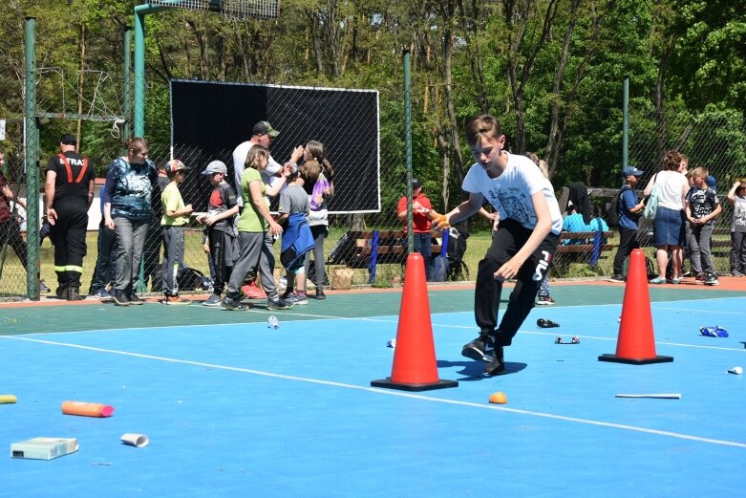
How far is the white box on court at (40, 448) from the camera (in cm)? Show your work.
Opposite edges: (10, 448), (79, 448)
Real size ≈ 32.0 cm
Apparent size = 79 − 10 = 69 px
Focal length ≈ 1140 px
Distance = focal length × real size ÷ apparent size = 1140 × 32.0 ÷ 69 = 528.7 cm
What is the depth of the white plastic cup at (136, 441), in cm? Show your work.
Opposite edges: (120, 438), (149, 442)
Real size ≈ 14.4 cm
Apparent size = √((149 − 120)² + (442 − 438)²) = 29 px
Distance = focal length × real size ÷ apparent size = 1140 × 14.4 ÷ 29 = 566.1 cm
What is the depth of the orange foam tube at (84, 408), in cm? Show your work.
Opposite edges: (61, 407), (113, 411)
Real size ≈ 29.7 cm
Apparent size = √((113 − 61)² + (411 − 407)²) = 52 px
Distance = focal length × real size ÷ apparent size = 1140 × 29.7 ÷ 52 = 651.1 cm
